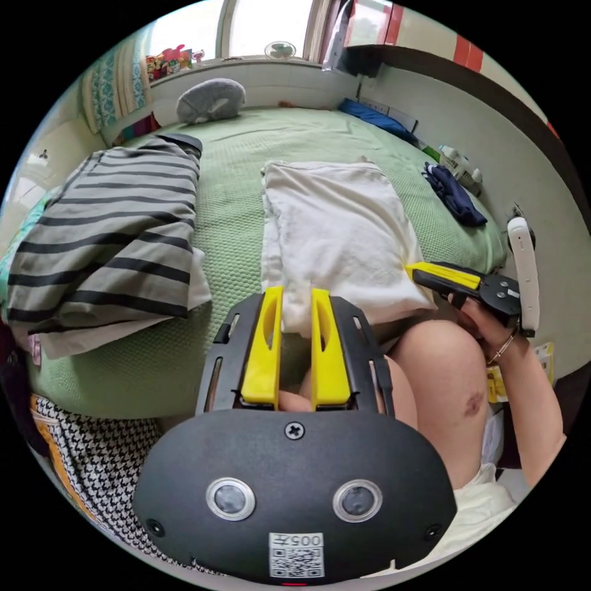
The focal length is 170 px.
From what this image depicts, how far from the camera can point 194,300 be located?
0.199 metres

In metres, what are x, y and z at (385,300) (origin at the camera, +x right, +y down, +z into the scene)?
(0.136, 0.000, 0.248)

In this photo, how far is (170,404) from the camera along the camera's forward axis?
20.6cm

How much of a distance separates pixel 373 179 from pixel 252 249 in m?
0.334

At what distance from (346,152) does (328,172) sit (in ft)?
0.785

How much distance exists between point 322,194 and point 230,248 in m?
0.219

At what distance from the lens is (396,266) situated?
0.272 metres

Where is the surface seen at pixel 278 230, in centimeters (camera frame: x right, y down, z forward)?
(-3.2, -11.6, 27.4)

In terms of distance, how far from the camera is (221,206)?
0.302m

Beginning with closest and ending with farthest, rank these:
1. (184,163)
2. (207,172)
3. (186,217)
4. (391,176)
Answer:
(186,217)
(184,163)
(207,172)
(391,176)

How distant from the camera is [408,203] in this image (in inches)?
14.19

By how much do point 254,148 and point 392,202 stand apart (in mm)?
438

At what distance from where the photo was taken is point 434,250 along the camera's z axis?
309 mm

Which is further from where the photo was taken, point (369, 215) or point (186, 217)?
point (369, 215)

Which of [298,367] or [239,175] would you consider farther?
[239,175]

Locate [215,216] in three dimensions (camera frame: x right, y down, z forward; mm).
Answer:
(-157, -161, 287)

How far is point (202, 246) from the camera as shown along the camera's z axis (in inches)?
10.36

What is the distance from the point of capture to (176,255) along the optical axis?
0.544 feet

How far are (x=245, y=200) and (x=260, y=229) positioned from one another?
0.090m

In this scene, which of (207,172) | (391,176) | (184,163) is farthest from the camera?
(391,176)

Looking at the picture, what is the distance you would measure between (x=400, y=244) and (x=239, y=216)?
0.313 meters

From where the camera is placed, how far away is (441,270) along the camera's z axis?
0.721ft

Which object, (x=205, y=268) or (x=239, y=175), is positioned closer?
(x=205, y=268)
